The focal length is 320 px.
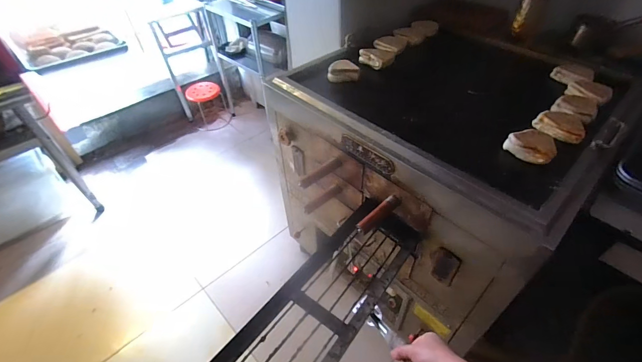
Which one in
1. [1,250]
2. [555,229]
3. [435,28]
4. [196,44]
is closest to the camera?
[555,229]

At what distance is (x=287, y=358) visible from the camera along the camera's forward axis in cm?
58.9

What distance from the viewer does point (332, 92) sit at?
1.08 metres

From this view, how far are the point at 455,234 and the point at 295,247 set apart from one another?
100.1 cm

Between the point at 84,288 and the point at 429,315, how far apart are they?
1.62 meters

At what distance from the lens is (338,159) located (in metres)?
0.88

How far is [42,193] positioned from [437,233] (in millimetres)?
2197

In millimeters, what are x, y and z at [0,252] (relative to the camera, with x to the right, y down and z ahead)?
(-1811, 404, 1901)

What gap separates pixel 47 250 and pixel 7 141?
23.47 inches

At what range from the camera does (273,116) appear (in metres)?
1.07

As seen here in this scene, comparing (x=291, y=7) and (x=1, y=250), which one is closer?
(x=291, y=7)

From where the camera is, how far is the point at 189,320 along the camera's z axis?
1458mm

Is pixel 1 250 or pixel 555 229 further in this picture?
pixel 1 250

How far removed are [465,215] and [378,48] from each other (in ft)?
2.23

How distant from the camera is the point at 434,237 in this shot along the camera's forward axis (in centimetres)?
77.0

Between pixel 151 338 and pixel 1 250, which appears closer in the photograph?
pixel 151 338

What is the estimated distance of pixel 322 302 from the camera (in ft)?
2.23

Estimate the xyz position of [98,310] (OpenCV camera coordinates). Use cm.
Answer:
(-102.2, 59.3, 153.0)

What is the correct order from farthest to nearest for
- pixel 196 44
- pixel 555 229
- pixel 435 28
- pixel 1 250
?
pixel 196 44
pixel 1 250
pixel 435 28
pixel 555 229

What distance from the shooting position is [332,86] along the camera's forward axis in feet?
3.51

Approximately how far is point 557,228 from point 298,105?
0.69 metres

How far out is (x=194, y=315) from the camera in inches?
57.63

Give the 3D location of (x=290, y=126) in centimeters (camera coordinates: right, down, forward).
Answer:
(-9.4, -17.2, 102.8)
